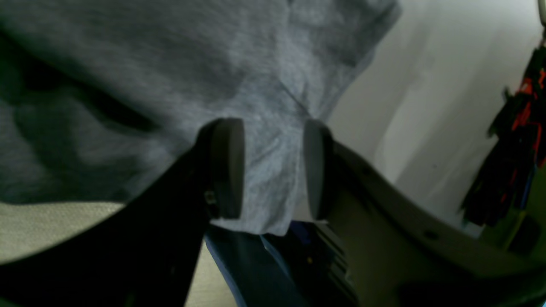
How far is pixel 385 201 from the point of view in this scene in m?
0.064

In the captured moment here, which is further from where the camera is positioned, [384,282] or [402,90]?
[402,90]

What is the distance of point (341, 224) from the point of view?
3.39 inches

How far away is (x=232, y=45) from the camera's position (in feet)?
0.462

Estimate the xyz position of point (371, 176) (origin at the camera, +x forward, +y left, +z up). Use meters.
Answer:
(0.075, -0.031, -0.007)

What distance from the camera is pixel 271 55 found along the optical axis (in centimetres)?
15.3

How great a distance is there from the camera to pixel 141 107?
0.424ft

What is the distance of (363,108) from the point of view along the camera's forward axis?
0.806 feet

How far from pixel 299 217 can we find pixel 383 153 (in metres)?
0.139

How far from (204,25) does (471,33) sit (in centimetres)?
34.7

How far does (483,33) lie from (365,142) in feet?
0.778

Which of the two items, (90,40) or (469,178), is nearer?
(90,40)

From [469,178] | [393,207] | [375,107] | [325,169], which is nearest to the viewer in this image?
[393,207]

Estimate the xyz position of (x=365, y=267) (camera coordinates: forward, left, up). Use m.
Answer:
(0.074, -0.029, -0.036)

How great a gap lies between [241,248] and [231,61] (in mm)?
704

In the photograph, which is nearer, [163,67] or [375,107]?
[163,67]

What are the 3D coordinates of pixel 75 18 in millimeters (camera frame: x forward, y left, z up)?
(105, 91, 62)

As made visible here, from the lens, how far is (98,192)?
0.136m

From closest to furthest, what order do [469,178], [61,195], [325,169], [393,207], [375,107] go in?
[393,207] < [325,169] < [61,195] < [375,107] < [469,178]

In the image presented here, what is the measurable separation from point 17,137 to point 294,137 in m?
0.163

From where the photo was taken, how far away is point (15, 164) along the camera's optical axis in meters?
0.113

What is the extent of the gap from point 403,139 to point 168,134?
28.7 cm

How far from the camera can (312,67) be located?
18.3 cm
